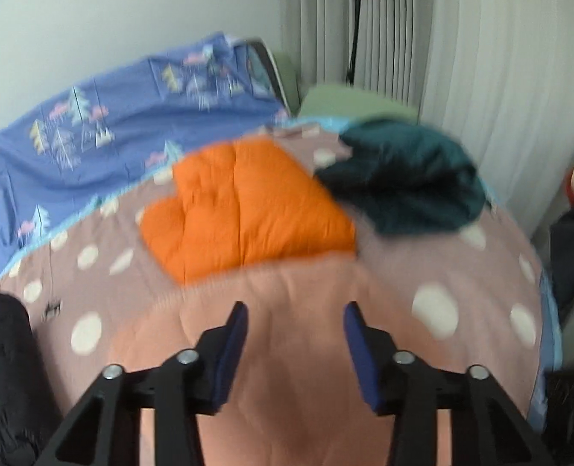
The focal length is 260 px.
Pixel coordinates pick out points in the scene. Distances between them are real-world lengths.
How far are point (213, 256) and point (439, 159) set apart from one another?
13.34 inches

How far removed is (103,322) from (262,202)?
0.297 metres

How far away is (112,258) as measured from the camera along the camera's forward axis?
1.587 feet

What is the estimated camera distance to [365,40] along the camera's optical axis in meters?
0.937

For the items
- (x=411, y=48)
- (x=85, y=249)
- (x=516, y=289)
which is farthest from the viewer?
(x=411, y=48)

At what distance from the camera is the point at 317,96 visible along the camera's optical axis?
1.125m

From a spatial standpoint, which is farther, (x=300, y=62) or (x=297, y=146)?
(x=300, y=62)

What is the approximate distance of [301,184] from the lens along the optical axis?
35.8 cm

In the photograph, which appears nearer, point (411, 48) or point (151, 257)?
point (151, 257)

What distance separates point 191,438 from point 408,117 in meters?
1.029

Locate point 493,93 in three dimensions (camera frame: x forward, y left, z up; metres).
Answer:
(0.656, -0.766, 0.536)

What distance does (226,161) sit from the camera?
0.400m

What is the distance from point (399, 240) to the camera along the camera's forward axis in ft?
1.270

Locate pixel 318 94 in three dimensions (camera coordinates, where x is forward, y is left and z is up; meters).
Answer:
(1.125, -0.146, 0.659)

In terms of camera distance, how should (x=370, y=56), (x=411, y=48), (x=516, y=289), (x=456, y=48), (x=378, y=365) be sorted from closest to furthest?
(x=378, y=365) → (x=516, y=289) → (x=456, y=48) → (x=411, y=48) → (x=370, y=56)

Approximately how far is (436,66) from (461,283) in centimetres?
95.2

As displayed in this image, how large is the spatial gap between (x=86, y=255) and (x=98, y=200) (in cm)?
26.6

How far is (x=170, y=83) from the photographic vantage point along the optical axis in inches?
34.42

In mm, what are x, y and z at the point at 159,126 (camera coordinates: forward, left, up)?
(888, 502, 420)

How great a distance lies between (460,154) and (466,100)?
0.733 m

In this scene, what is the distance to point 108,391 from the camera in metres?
0.054

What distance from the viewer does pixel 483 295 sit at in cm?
30.1

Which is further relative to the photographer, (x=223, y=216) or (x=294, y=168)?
(x=294, y=168)
